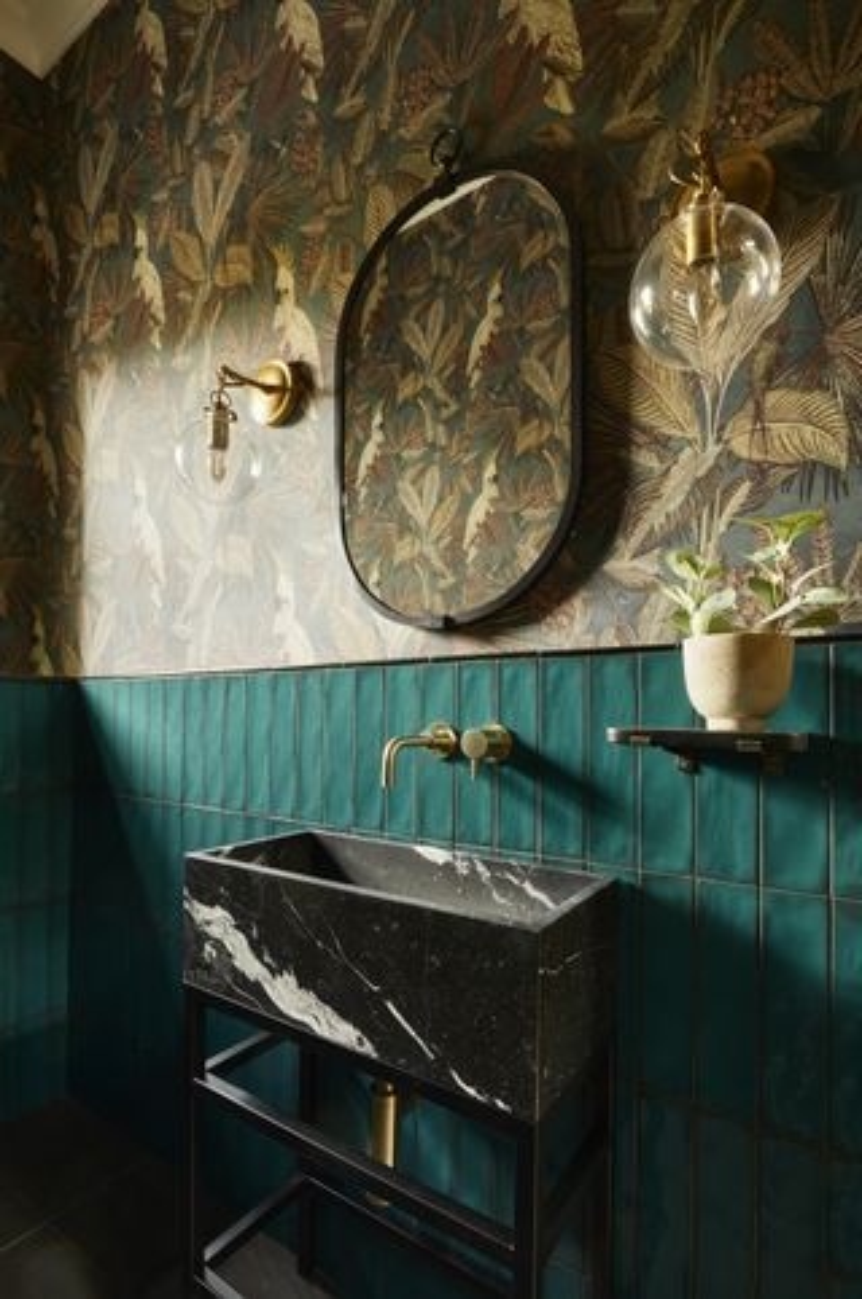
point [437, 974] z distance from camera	37.3 inches
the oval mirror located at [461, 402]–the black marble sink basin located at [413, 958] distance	30.7 inches
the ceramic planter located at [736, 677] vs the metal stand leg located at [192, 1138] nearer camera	The ceramic planter
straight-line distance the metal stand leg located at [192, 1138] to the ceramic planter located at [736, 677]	37.2 inches
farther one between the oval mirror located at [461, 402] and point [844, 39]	The oval mirror located at [461, 402]
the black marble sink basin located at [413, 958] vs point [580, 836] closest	The black marble sink basin located at [413, 958]
